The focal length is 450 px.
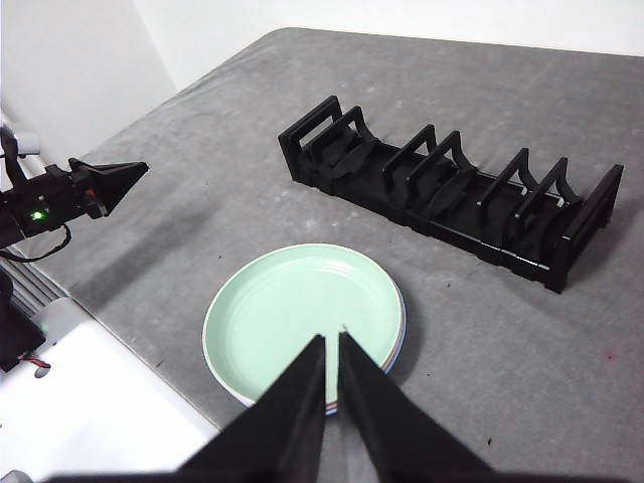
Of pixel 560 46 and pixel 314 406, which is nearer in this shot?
pixel 314 406

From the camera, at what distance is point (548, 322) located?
1.428 feet

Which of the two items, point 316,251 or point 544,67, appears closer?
point 316,251

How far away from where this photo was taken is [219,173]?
74.8 centimetres

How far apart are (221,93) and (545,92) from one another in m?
0.620

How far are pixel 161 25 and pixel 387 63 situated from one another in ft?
3.278

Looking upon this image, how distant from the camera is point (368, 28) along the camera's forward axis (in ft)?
3.284

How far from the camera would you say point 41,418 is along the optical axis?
49.1cm

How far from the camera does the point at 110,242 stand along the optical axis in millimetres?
686

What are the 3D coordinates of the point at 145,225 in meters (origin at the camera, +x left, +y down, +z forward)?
(0.282, -0.022, 0.695)

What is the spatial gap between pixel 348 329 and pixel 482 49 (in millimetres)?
625

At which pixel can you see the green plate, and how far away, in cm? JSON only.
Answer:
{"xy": [283, 313], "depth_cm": 50.2}

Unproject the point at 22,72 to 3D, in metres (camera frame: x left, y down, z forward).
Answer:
(0.909, -0.495, 1.342)

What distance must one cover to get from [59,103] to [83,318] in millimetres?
1150

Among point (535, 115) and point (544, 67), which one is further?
point (544, 67)

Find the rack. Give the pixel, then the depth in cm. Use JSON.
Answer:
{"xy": [453, 196], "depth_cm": 56.1}

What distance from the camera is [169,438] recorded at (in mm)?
443

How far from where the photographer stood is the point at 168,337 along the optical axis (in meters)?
0.531

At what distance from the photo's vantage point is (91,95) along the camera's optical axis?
4.936 feet
